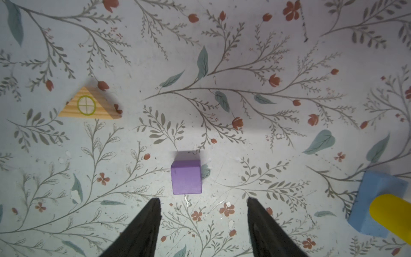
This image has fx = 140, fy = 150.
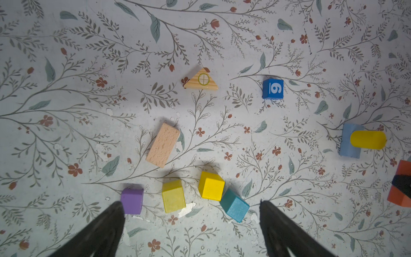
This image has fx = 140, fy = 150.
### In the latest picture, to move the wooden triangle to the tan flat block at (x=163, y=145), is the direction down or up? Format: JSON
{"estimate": "down"}

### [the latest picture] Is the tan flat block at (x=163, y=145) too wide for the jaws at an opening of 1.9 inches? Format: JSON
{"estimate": false}

